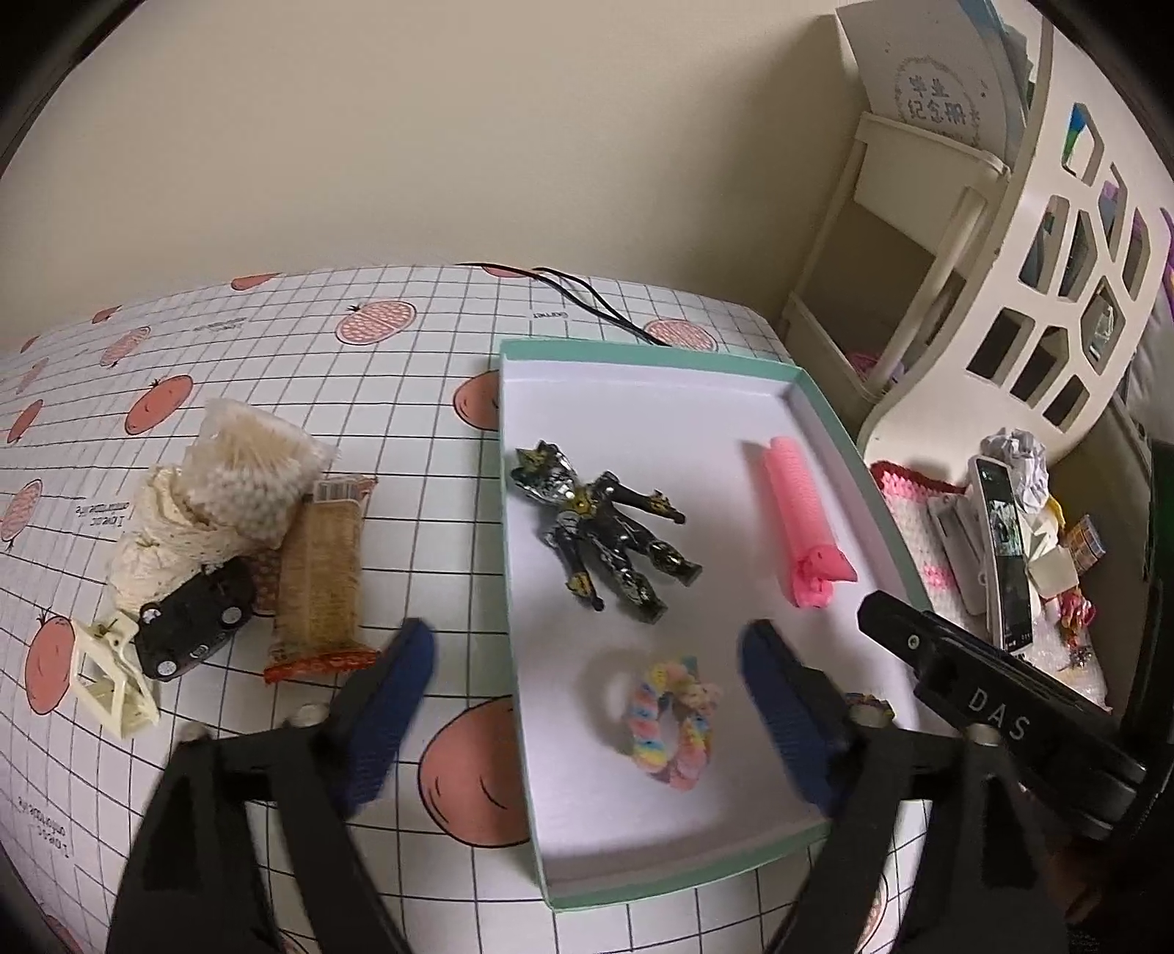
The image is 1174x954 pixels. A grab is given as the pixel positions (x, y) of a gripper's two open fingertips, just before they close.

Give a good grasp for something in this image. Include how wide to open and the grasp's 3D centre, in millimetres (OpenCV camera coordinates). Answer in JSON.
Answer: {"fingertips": [[589, 724], [712, 736]], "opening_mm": 52, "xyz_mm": [27, 91, 163]}

